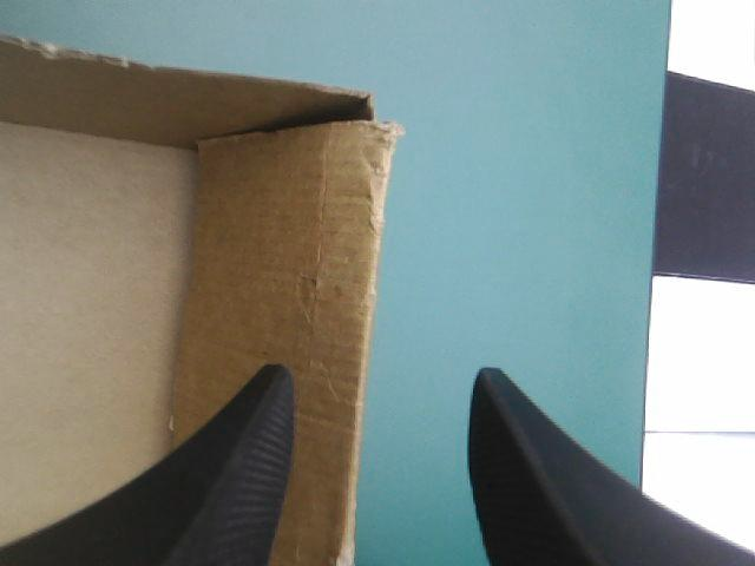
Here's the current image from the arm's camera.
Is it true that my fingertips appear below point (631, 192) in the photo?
Yes.
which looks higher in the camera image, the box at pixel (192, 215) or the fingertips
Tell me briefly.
In the camera image, the box at pixel (192, 215) appears higher than the fingertips.
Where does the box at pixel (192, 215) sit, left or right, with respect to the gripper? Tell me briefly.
To line up with the box at pixel (192, 215), the gripper must shift left.
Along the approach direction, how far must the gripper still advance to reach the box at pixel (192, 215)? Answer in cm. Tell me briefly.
The approach depth from the fingertips to the box at pixel (192, 215) is about 14.7 cm.
